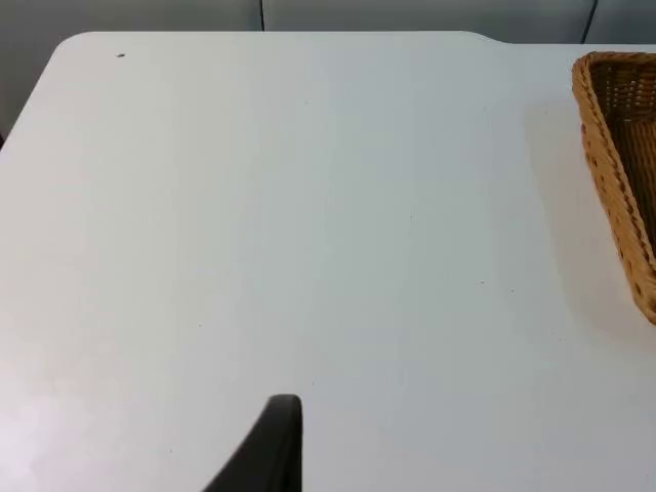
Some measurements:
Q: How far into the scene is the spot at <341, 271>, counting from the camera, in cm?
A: 50.2 centimeters.
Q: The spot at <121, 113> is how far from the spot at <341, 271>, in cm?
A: 30.6 centimeters.
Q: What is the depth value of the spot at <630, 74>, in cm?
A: 59.1 centimeters.
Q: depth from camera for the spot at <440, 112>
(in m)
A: 0.642 meters.
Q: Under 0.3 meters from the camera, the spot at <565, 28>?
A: No.
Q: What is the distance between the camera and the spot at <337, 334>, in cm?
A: 46.1 centimeters.
